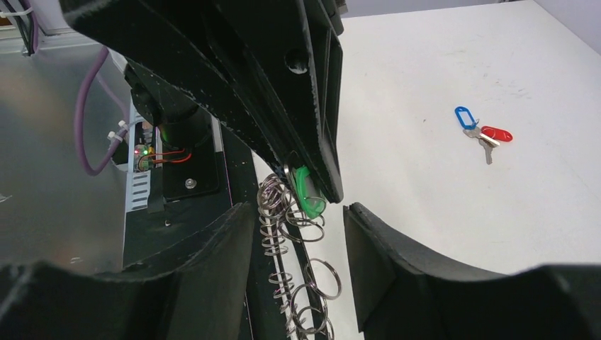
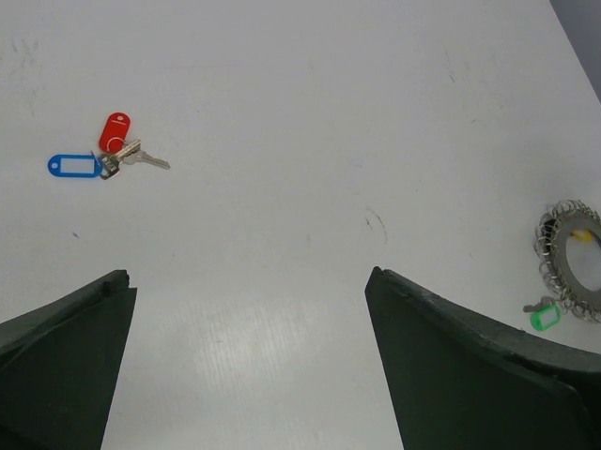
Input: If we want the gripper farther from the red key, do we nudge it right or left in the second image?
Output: right
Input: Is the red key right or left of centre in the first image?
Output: right
